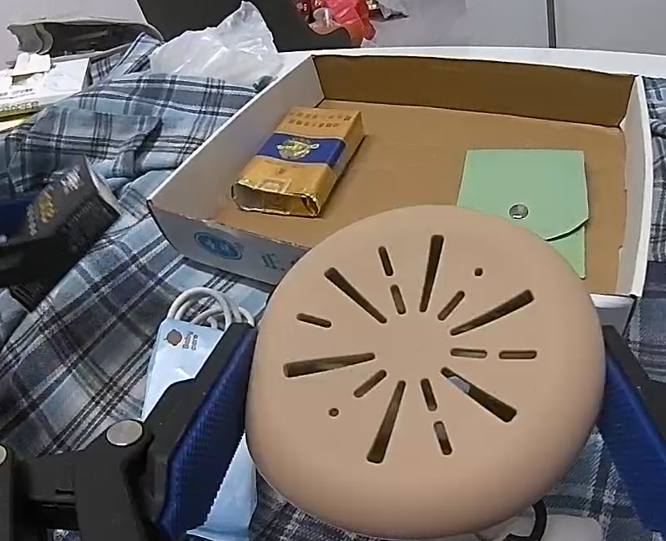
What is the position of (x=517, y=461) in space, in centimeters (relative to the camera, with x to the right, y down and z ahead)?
(3.1, 3.5, 8.2)

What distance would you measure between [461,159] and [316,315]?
21.3cm

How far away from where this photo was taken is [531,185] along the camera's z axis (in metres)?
0.256

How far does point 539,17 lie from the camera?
117.5 centimetres

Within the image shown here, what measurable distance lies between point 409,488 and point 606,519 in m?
0.108

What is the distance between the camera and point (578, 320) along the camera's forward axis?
0.311ft

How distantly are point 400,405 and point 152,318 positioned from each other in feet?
0.666

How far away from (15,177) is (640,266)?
430 mm

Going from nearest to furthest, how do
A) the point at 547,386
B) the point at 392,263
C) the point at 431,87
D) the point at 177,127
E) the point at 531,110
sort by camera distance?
the point at 547,386
the point at 392,263
the point at 531,110
the point at 431,87
the point at 177,127

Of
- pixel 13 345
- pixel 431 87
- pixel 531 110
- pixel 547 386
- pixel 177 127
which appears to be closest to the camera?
pixel 547 386

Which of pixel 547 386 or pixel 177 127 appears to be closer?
pixel 547 386

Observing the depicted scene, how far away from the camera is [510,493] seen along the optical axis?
8.1 cm

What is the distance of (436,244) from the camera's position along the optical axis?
11.9cm

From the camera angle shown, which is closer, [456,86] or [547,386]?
[547,386]

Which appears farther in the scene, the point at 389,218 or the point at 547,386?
the point at 389,218

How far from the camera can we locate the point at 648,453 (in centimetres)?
7.2

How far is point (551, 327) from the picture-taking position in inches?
3.74

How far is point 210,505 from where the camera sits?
89mm

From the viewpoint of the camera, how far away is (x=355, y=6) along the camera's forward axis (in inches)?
89.57

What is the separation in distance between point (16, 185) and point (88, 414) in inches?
9.29

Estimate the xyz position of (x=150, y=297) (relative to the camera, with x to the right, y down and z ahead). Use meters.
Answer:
(-0.104, 0.018, 0.278)

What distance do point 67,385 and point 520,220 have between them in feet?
0.827

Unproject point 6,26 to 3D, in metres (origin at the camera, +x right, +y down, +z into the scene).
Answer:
(-1.130, -0.734, 1.287)
